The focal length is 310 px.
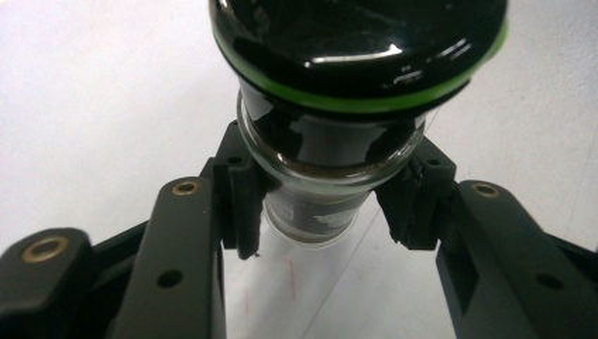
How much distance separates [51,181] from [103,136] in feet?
0.116

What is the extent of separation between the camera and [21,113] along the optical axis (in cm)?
18.0

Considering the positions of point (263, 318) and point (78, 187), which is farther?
point (78, 187)

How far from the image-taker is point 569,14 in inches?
9.78

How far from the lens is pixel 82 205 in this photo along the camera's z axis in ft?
0.522

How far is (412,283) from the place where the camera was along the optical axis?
0.151 meters

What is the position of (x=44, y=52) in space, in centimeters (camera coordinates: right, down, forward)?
(-16.7, -7.7, 20.0)

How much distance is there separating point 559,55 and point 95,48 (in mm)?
333

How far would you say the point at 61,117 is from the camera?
7.12 inches

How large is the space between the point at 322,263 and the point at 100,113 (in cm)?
15.7

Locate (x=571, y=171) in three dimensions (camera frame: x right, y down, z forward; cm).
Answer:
(16.6, 0.1, 18.5)

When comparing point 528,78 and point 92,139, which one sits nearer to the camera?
point 92,139

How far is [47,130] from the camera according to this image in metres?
0.177

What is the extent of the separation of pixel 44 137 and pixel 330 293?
7.16 inches

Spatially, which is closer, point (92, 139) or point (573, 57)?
point (92, 139)

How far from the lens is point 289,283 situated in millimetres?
148

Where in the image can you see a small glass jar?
(332, 151)

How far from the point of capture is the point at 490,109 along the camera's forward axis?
201mm
